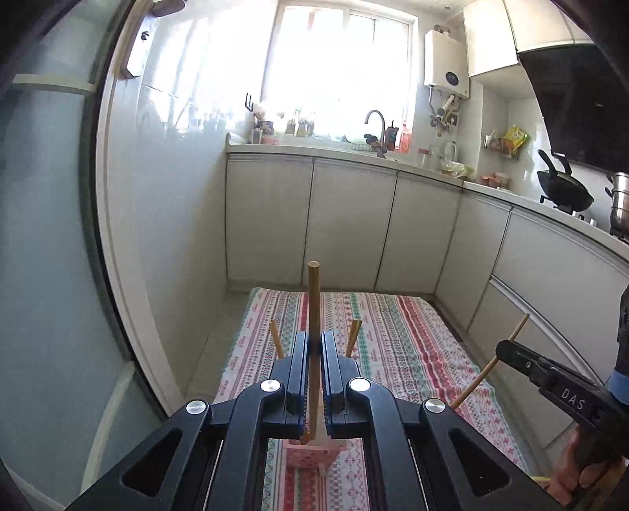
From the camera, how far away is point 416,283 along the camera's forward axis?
1330 millimetres

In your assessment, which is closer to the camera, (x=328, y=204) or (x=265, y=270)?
(x=328, y=204)

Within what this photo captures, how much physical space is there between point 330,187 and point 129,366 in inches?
40.58

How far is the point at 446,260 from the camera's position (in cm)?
125.6

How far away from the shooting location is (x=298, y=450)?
248 millimetres

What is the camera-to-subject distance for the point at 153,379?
308 millimetres

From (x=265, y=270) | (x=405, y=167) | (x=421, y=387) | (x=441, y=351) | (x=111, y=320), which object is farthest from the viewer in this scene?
(x=265, y=270)

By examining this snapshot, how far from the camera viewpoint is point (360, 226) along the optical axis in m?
1.16

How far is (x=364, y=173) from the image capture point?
3.422 feet

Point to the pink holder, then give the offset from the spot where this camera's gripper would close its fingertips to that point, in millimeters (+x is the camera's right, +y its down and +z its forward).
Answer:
(311, 456), offset (-6, 207, 130)

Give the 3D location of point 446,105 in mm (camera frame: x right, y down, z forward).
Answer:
(943, -1235, 1232)

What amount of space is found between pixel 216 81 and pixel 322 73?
43.51 inches

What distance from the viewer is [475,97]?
107.0cm

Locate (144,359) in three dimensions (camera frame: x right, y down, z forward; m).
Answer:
(-0.264, 0.127, 0.290)

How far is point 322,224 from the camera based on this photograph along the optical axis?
1146mm

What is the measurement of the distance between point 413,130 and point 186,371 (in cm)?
192.5

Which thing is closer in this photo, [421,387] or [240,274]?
[421,387]

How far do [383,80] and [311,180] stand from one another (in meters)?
1.20
